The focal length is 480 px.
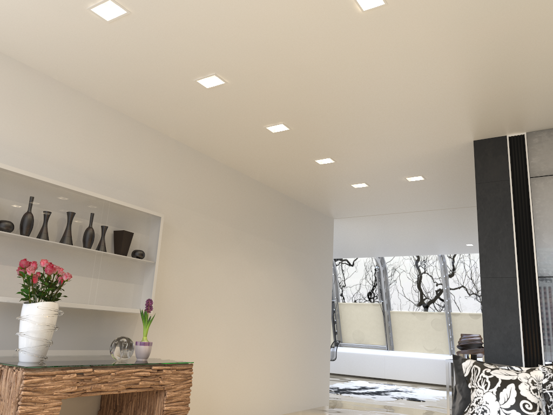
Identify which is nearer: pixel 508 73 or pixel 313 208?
pixel 508 73

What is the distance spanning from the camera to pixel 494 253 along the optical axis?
13.9 feet

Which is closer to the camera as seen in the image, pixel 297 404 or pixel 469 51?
pixel 469 51

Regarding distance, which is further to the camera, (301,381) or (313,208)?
(313,208)

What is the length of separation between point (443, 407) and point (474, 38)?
6497 mm

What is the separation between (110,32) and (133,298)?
7.10 feet

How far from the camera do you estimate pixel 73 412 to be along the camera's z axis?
3.75 m

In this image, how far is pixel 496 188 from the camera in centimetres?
437

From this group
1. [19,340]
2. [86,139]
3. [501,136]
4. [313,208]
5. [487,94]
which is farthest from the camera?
[313,208]

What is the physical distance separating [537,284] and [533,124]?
1384 mm

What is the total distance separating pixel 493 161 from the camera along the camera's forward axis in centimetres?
444

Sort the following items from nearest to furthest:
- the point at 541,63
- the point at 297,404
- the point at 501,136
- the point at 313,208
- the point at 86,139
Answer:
the point at 541,63 → the point at 86,139 → the point at 501,136 → the point at 297,404 → the point at 313,208

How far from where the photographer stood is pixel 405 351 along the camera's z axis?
40.4 ft

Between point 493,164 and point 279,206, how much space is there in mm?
2939

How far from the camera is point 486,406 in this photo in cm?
323

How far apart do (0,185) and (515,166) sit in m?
4.20

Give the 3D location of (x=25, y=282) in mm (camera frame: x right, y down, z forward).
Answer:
(-1758, 528, 3357)

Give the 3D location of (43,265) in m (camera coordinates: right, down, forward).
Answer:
(-1.54, 0.38, 3.16)

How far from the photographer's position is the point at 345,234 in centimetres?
918

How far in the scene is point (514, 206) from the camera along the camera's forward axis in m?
4.26

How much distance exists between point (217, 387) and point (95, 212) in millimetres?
2452

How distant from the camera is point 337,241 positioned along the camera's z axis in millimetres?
9902

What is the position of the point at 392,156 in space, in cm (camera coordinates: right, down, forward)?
(123, -54, 511)
